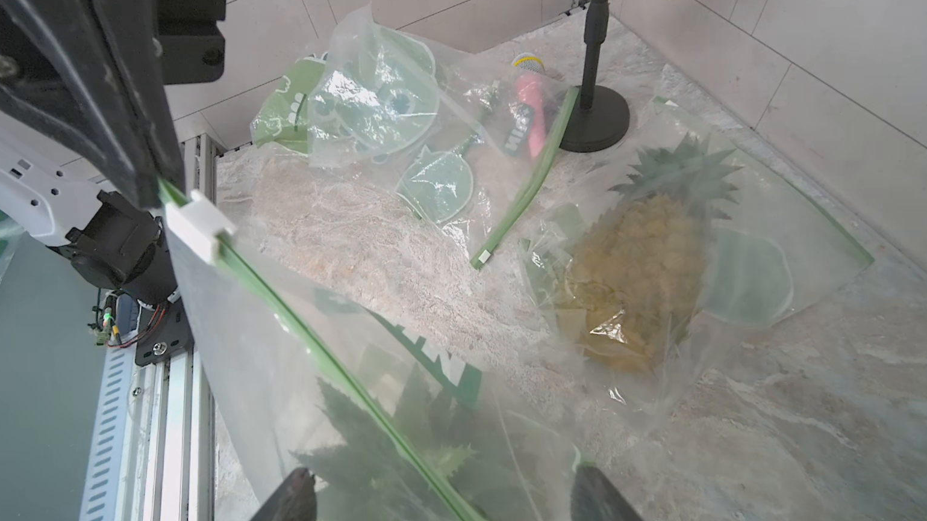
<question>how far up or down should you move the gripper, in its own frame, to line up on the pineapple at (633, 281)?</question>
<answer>Down: 0.073 meters.</answer>
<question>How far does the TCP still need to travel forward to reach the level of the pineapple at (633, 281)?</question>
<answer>~0.216 meters.</answer>
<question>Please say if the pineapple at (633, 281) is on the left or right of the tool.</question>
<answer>Right.</answer>
